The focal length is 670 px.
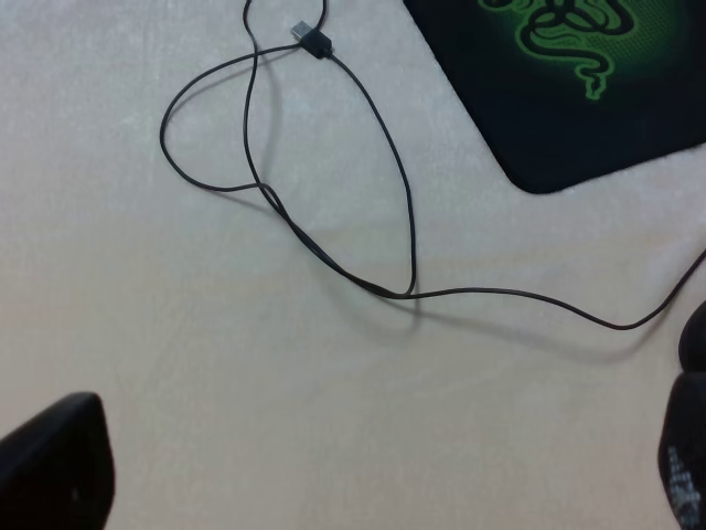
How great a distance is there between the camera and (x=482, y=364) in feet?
1.16

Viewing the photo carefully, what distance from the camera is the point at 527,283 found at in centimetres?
37.9

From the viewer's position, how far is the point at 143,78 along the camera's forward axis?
1.494 feet

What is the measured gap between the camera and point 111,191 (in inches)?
16.10

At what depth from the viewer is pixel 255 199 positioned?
16.01 inches

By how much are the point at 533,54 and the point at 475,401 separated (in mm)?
256

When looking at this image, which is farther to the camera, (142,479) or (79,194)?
(79,194)

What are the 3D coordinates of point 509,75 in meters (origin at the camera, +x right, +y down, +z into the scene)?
(0.102, -0.131, 0.458)

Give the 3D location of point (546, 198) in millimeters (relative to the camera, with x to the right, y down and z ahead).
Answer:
(114, -43, 408)

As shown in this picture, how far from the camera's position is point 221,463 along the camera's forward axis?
1.077 feet

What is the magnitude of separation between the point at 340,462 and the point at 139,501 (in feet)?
0.32

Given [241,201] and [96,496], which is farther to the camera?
[241,201]

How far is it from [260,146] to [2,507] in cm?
35.5

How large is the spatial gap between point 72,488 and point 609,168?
383 millimetres

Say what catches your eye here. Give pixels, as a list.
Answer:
- cable (409, 232)

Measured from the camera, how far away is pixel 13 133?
0.43 m

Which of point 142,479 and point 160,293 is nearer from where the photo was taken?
point 142,479

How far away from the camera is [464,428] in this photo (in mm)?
338
